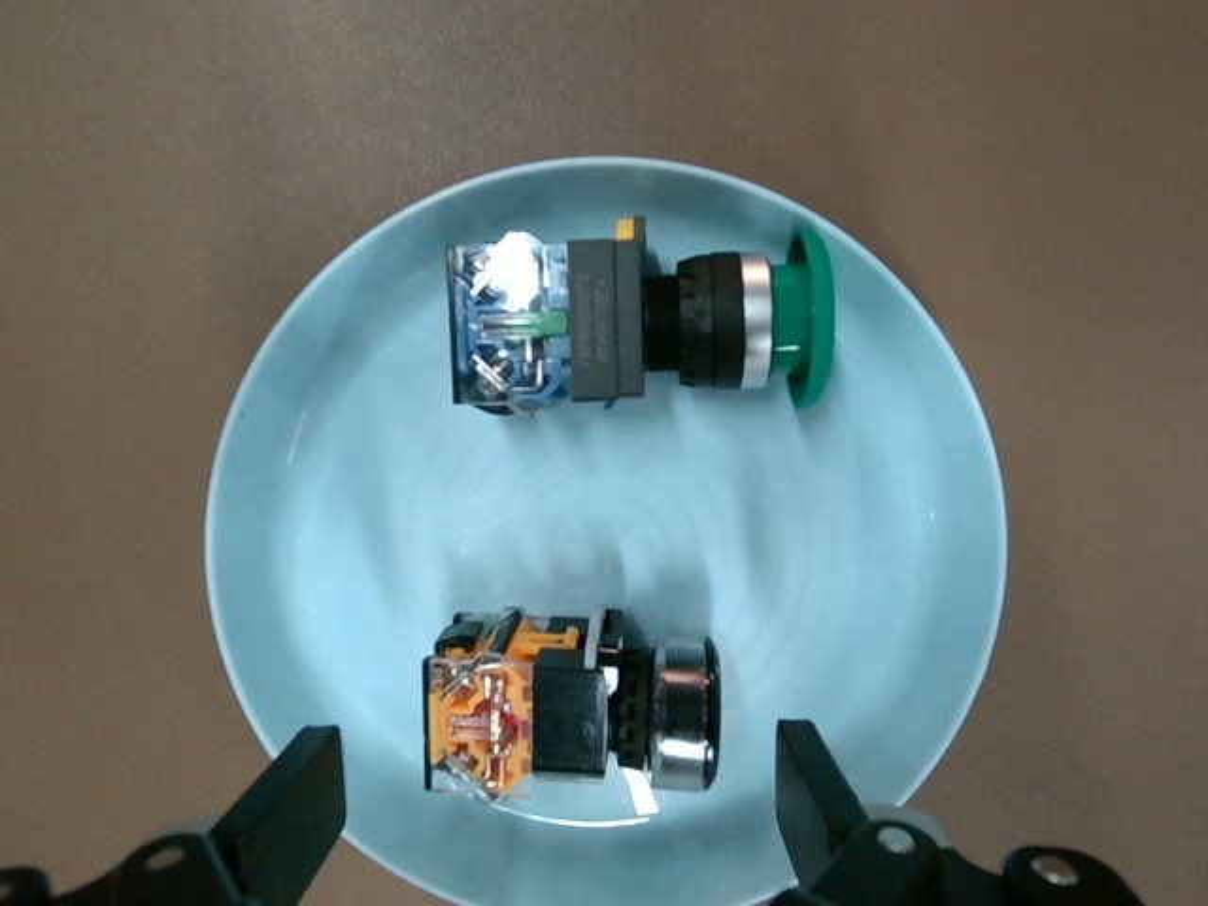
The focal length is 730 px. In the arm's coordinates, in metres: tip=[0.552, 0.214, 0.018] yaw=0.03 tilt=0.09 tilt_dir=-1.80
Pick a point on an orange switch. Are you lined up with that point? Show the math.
Orange switch: pixel (569, 703)
Spot straight below the gripper: (564, 737)
Error right in the image: about 0.001 m
Error up in the image: about 0.009 m
Image right, in the arm's axes = (cos(yaw), sin(yaw)) = (cos(0.03), sin(0.03)) = (1.000, 0.030)
Image up, in the arm's axes = (-sin(yaw), cos(yaw)) = (-0.030, 1.000)
Move = error right * image right + error up * image up = 0.001 * (1.000, 0.030) + 0.009 * (-0.030, 1.000) = (0.001, 0.009) m
Goal = tip + move = (0.552, 0.214) + (0.001, 0.009) = (0.553, 0.223) m
Length of the move = sqrt(0.001^2 + 0.009^2) = 0.009 m
Lined up (within 0.02 m)? 0.009 < 0.02, so yes
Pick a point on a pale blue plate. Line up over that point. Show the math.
Pale blue plate: pixel (338, 474)
Spot straight below the gripper: (564, 737)
Error right in the image: about -0.057 m
Error up in the image: about 0.056 m
Image right, in the arm's axes = (cos(yaw), sin(yaw)) = (cos(0.03), sin(0.03)) = (1.000, 0.030)
Image up, in the arm's axes = (-sin(yaw), cos(yaw)) = (-0.030, 1.000)
Move = error right * image right + error up * image up = -0.057 * (1.000, 0.030) + 0.056 * (-0.030, 1.000) = (-0.059, 0.054) m
Goal = tip + move = (0.552, 0.214) + (-0.059, 0.054) = (0.493, 0.268) m
Length of the move = sqrt((-0.059)^2 + 0.054^2) = 0.080 m
Lined up already (within 0.02 m)? 0.080 >= 0.02, so no
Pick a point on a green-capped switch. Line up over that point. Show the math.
Green-capped switch: pixel (623, 321)
Spot straight below the gripper: (564, 737)
Error right in the image: about 0.015 m
Error up in the image: about 0.092 m
Image right, in the arm's axes = (cos(yaw), sin(yaw)) = (cos(0.03), sin(0.03)) = (1.000, 0.030)
Image up, in the arm's axes = (-sin(yaw), cos(yaw)) = (-0.030, 1.000)
Move = error right * image right + error up * image up = 0.015 * (1.000, 0.030) + 0.092 * (-0.030, 1.000) = (0.012, 0.092) m
Goal = tip + move = (0.552, 0.214) + (0.012, 0.092) = (0.564, 0.306) m
Length of the move = sqrt(0.012^2 + 0.092^2) = 0.093 m
Lined up already (within 0.02 m)? 0.093 >= 0.02, so no
